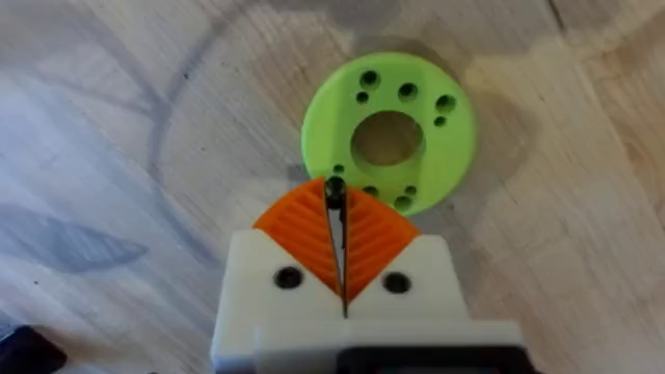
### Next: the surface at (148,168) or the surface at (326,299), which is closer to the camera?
The surface at (326,299).

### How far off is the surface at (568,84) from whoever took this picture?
19.5 cm.

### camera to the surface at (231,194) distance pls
23.3 cm.

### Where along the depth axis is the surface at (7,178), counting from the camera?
23.6 cm.

